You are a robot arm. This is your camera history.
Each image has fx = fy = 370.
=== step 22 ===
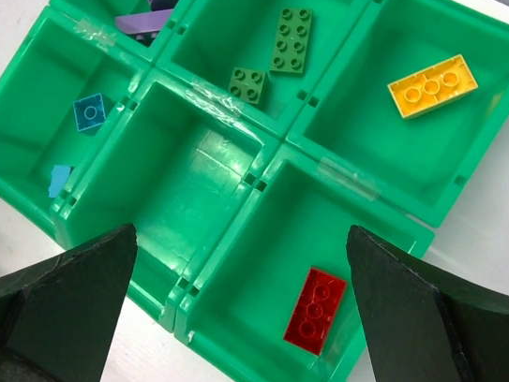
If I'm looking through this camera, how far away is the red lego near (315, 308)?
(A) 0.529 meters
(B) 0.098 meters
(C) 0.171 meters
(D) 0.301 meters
(D) 0.301 meters
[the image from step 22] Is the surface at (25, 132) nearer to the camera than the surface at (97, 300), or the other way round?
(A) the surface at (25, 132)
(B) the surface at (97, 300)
(B) the surface at (97, 300)
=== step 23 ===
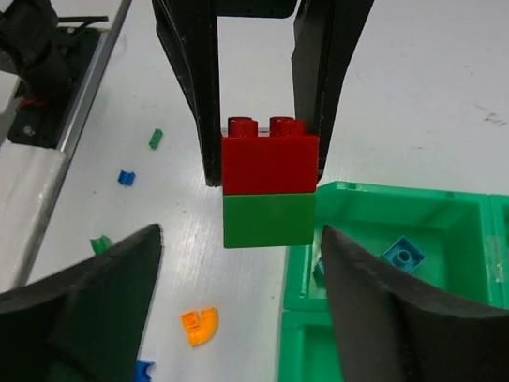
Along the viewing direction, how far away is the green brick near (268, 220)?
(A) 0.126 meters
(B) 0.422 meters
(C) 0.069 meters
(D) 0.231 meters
(A) 0.126 meters
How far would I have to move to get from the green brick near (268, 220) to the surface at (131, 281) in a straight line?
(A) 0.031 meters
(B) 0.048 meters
(B) 0.048 meters
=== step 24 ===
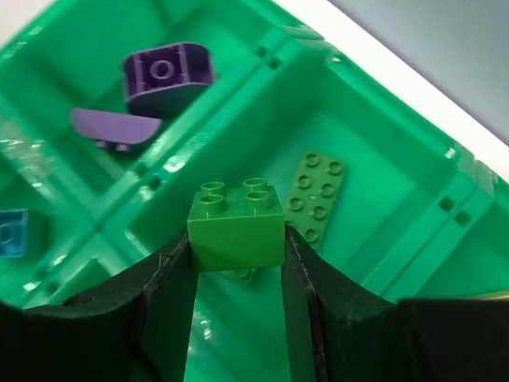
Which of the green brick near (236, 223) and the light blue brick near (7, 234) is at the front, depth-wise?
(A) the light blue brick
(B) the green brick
(B) the green brick
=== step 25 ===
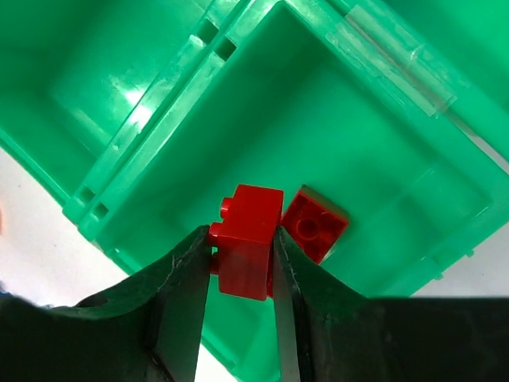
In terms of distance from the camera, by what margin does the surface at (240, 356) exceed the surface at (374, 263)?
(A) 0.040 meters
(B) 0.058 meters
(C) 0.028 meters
(A) 0.040 meters
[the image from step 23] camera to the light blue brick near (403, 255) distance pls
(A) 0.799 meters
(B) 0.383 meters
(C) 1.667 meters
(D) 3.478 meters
(B) 0.383 meters
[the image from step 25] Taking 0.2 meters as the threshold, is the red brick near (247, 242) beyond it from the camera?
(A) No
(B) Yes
(A) No
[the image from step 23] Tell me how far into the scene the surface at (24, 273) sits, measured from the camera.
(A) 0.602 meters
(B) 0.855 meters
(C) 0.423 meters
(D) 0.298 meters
(C) 0.423 meters
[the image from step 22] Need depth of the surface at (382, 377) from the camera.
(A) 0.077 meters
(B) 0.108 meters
(B) 0.108 meters
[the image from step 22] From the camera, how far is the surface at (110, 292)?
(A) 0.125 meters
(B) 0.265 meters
(A) 0.125 meters
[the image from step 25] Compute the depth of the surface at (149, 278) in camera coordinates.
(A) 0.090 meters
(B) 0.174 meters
(A) 0.090 meters
